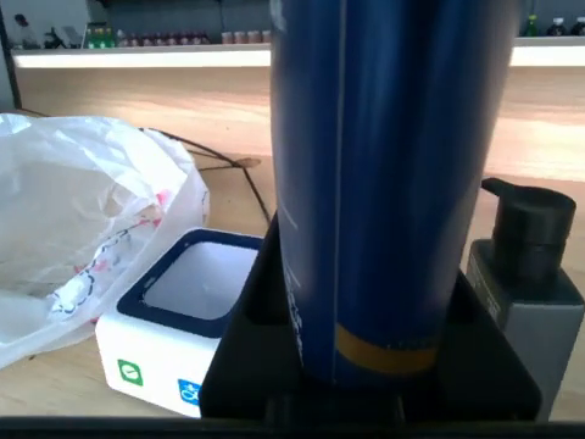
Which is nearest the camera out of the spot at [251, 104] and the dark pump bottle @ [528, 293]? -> the dark pump bottle @ [528, 293]
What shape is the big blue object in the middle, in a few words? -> Roughly cylindrical
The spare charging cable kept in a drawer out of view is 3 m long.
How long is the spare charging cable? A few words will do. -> 3 m long
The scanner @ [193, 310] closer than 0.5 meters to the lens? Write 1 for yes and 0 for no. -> 1
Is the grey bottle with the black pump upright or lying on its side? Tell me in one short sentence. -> The grey pump bottle is standing upright.
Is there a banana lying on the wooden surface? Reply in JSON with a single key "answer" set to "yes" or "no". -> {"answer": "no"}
